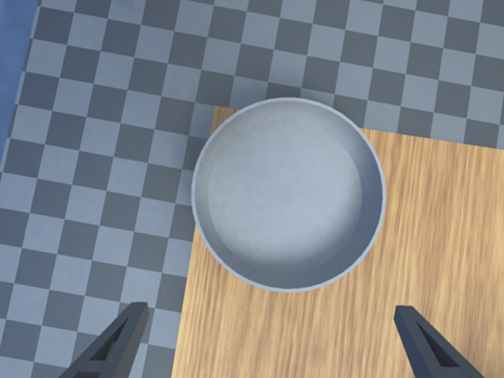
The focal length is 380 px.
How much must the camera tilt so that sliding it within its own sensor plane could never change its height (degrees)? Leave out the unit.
4
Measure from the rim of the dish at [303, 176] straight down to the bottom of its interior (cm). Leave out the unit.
1.7
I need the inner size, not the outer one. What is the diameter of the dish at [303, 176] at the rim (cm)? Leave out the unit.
8.7
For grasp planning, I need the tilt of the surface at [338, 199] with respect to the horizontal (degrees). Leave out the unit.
0
